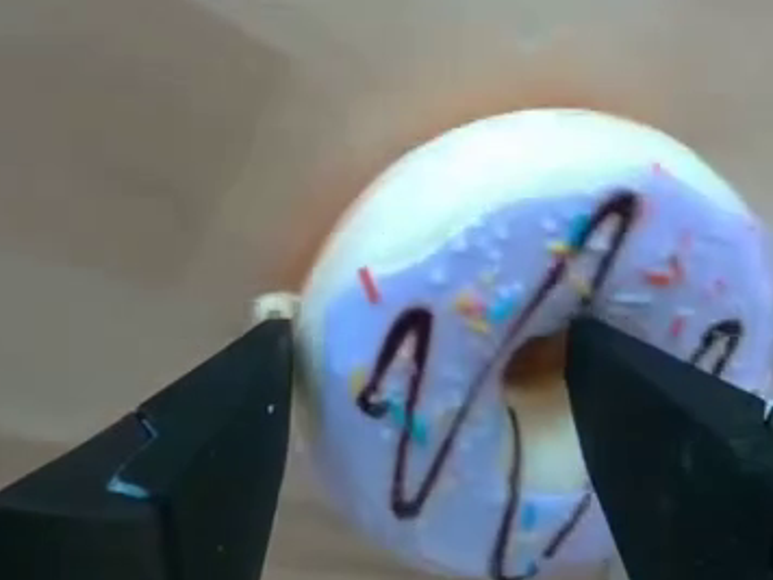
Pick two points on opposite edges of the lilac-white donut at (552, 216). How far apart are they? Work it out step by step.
Physical span ≈ 7.6 cm
Opposite edges: (352, 522), (690, 151)
Span in the image = sqrt((690 - 352)^2 + (522 - 151)^2) = 502 px
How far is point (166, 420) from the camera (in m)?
0.072
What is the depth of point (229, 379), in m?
0.082
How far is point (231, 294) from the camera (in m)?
0.121
